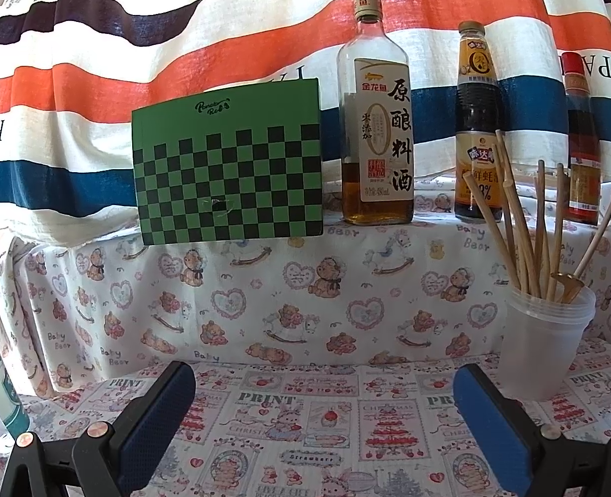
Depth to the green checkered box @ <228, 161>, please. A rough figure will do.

24 cm

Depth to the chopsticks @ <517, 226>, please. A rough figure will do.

17 cm

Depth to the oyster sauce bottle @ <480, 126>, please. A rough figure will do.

27 cm

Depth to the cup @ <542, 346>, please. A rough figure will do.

19 cm

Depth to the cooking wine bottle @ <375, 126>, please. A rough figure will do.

26 cm

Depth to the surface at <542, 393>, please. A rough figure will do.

20 cm

